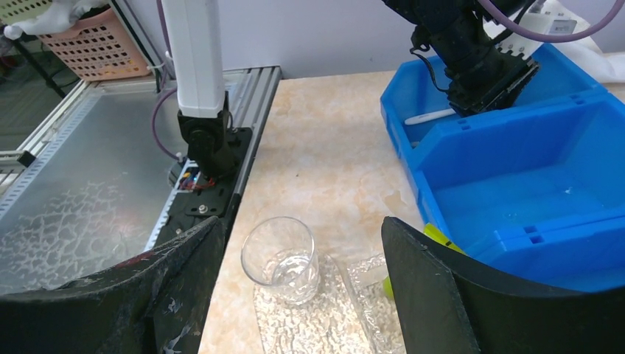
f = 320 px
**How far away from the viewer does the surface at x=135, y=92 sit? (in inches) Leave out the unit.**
31.0

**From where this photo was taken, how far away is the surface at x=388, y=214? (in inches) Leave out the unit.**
17.8

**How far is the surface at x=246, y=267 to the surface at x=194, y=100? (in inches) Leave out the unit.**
9.0

